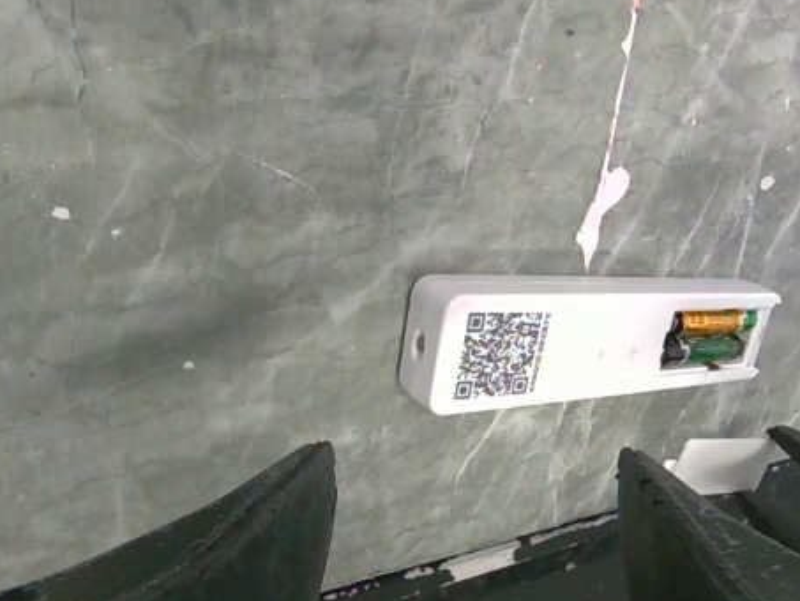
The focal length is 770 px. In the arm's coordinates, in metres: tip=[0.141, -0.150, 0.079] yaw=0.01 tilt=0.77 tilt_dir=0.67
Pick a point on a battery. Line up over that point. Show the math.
Battery: pixel (686, 350)
Where the gripper would land: (316, 341)
Error right in the picture ≈ 0.125 m
Error up in the picture ≈ -0.027 m
Picture right, in the arm's axes = (cos(yaw), sin(yaw)) = (cos(0.01), sin(0.01)) = (1.000, 0.010)
Picture up, in the arm's axes = (-sin(yaw), cos(yaw)) = (-0.010, 1.000)
Move = error right × picture right + error up × picture up = 0.125 × (1.000, 0.010) + (-0.027) × (-0.010, 1.000) = (0.125, -0.026) m
Target = tip + move = (0.141, -0.150) + (0.125, -0.026) = (0.266, -0.176) m
Distance to move = √(0.125² + (-0.026)²) = 0.128 m
Already lined up (within 0.02 m)? 0.128 ≥ 0.02, so no
